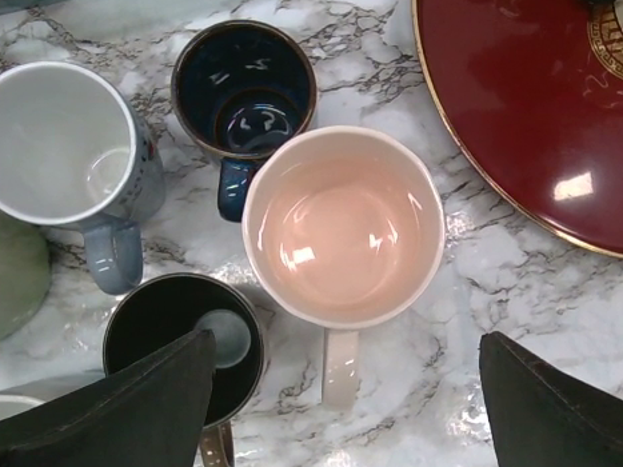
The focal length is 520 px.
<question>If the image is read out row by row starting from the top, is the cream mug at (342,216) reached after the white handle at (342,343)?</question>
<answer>no</answer>
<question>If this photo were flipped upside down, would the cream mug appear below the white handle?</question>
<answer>yes</answer>
